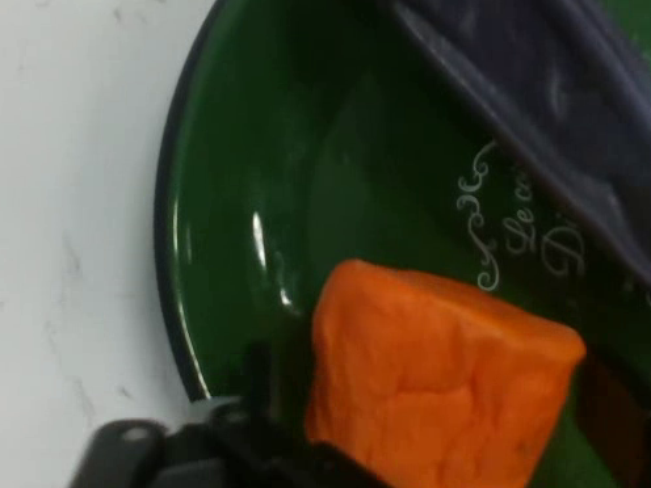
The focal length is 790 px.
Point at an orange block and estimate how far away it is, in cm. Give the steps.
Location: (436, 378)
Opposite edges: (311, 337), (551, 437)
Apparent span = sqrt((551 - 311)^2 + (437 - 337)^2) = 260 px
Physical span: about 5.8 cm
Distance = focal length * physical span / apparent span = 790 * 5.8 / 260 = 17.6 cm
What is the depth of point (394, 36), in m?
0.235
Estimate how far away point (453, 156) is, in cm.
23.3
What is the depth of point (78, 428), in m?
0.242
